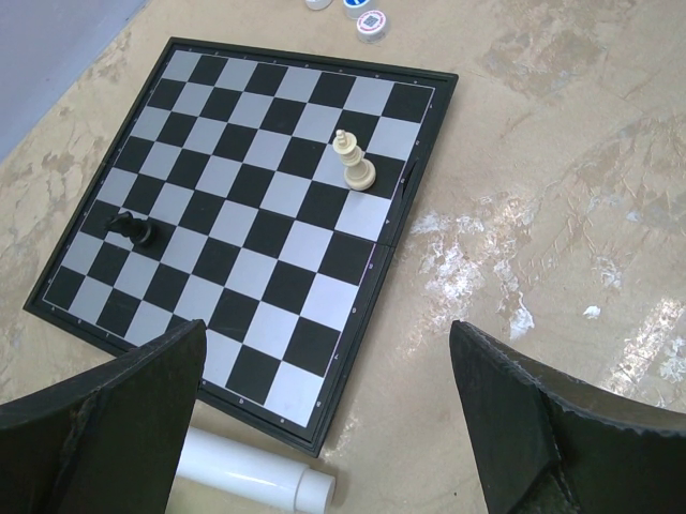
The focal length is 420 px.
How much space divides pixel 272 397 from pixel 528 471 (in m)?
0.242

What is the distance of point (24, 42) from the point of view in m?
0.471

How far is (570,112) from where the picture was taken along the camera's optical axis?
13.00 inches

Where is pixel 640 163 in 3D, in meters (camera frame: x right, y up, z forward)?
(0.215, 0.072, 0.305)

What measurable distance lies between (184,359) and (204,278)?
230 mm

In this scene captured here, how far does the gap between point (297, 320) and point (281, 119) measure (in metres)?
0.184

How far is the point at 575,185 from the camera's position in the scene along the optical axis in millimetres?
313

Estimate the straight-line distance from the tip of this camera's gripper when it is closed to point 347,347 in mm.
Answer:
156

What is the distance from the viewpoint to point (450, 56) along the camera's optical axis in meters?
0.374

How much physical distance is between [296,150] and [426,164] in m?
0.113

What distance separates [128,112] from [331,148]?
234 millimetres

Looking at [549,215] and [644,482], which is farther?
[549,215]

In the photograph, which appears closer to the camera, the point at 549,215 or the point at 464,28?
the point at 549,215

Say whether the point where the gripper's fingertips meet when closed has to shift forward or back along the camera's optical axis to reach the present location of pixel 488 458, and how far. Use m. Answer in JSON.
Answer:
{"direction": "back", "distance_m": 0.039}

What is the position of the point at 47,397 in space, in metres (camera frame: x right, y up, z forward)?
(-0.059, -0.027, 0.081)

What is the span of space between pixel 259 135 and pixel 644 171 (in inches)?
12.18

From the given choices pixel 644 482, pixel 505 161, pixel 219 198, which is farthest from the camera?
pixel 219 198

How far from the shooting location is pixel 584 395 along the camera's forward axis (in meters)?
0.080

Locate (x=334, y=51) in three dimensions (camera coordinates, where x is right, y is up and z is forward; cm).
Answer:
(-1.5, 20.6, 40.9)

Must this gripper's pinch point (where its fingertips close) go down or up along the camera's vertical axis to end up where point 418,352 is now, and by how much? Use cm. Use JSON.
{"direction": "down", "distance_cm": 4.3}

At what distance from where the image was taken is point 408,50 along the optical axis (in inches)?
15.26

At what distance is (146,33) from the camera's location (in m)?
0.491

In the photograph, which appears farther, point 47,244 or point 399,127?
point 47,244

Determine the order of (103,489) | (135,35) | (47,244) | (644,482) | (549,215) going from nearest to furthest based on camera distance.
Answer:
(644,482)
(103,489)
(549,215)
(47,244)
(135,35)

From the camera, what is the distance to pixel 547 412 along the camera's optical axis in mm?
77

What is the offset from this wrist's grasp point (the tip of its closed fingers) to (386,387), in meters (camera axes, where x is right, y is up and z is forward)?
(0.035, -0.068, 0.155)

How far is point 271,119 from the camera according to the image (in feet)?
1.237
